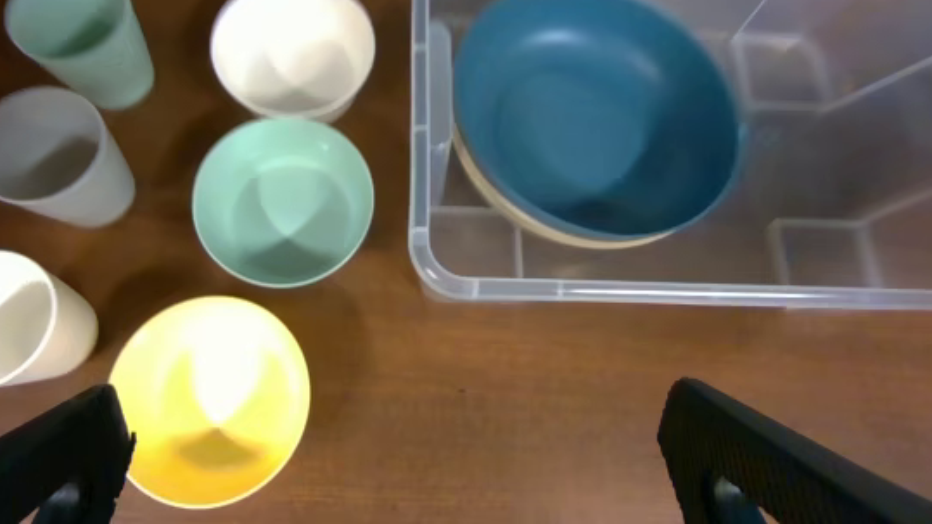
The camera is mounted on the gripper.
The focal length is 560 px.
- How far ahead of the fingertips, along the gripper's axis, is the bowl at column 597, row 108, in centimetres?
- 35.6 cm
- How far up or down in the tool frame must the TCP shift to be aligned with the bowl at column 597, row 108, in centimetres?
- down by 4.5 cm
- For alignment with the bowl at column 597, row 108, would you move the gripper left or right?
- right
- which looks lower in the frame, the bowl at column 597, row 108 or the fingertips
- the fingertips
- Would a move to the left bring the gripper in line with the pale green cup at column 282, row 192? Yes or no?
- yes
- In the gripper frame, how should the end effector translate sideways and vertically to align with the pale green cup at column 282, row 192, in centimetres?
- left by 8.9 cm / down by 9.8 cm
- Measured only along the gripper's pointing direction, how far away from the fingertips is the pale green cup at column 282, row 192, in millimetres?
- 313 mm
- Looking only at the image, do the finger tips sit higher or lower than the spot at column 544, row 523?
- higher
